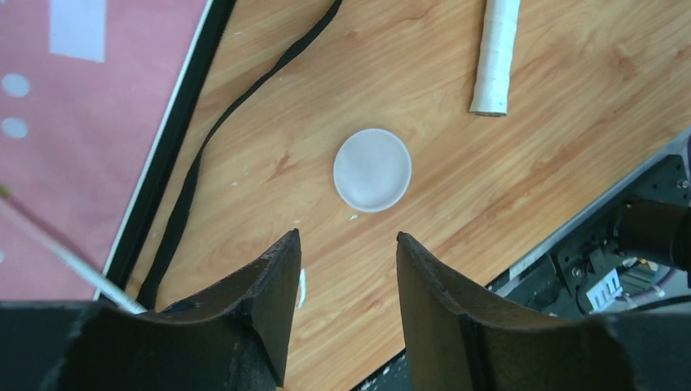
Between pixel (x=333, y=349) and the round translucent lid near (x=372, y=170), the distance is 6 in.
Pixel (x=482, y=24) is at a depth of 12 in.
The depth of the round translucent lid near (x=372, y=170) is 11 in.
Pixel (x=586, y=72) lies at roughly 13 in from the camera.
Comparing how far pixel (x=172, y=137) and pixel (x=333, y=349) are from the camera, the nearer is pixel (x=172, y=137).
